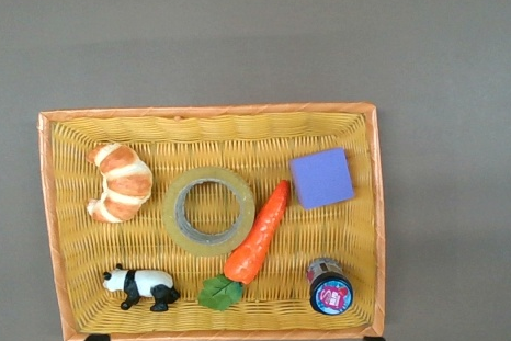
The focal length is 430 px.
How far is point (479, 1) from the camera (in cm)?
53.4
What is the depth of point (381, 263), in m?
0.501
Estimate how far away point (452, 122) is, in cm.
54.9
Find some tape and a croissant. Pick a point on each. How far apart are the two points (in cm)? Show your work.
Tape: pixel (202, 245), depth ~ 51.4 cm
Croissant: pixel (126, 174), depth ~ 50.6 cm
Gap across the image ~ 12.3 cm
Depth gap = 51.4 - 50.6 = 0.8 cm
Straight-line distance = sqrt(gap across the image**2 + depth gap**2) = sqrt(12.3**2 + 0.8**2) = 12.3 cm
